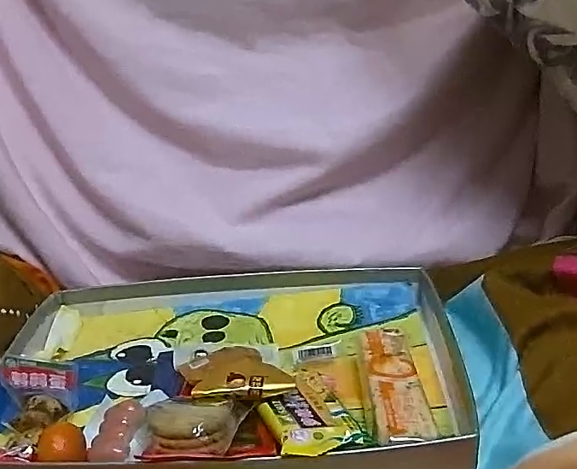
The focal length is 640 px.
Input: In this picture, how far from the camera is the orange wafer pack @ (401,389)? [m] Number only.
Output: 0.389
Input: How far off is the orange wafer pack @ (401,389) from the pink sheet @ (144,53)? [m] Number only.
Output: 0.445
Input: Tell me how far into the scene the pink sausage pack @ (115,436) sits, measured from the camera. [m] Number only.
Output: 0.387
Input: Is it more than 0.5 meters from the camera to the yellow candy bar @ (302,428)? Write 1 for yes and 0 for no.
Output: 0
